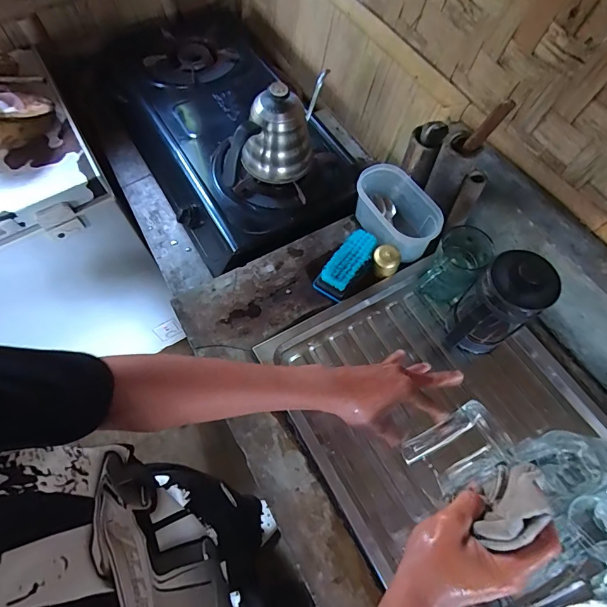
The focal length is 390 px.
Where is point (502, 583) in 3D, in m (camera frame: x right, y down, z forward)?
(0.160, 0.225, 0.315)

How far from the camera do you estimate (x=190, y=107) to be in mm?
915

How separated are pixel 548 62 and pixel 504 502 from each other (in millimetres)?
574

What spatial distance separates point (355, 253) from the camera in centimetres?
66.2

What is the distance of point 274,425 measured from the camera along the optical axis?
1.854 ft

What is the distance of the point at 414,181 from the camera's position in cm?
68.4

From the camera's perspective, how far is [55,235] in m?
0.857

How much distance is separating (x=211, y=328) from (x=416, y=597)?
17.42 inches

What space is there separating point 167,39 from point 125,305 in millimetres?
699

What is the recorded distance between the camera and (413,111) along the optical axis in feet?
2.533

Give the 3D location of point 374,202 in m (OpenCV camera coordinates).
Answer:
(0.131, -0.186, 0.725)

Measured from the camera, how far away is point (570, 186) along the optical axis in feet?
1.941

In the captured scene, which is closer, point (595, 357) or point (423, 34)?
point (595, 357)

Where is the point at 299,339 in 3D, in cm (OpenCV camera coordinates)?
(-0.7, 5.8, 62.3)

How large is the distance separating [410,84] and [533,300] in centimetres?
50.7

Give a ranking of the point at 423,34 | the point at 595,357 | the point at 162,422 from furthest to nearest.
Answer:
the point at 423,34 → the point at 595,357 → the point at 162,422

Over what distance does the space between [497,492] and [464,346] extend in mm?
285

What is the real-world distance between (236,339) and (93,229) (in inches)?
20.30

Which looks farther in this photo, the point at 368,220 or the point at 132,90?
the point at 132,90

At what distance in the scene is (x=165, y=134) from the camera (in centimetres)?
87.3

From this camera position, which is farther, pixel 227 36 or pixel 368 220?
pixel 227 36

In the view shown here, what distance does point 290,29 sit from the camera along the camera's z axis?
1004 millimetres

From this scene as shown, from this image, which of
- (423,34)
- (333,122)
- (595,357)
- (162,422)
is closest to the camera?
(162,422)
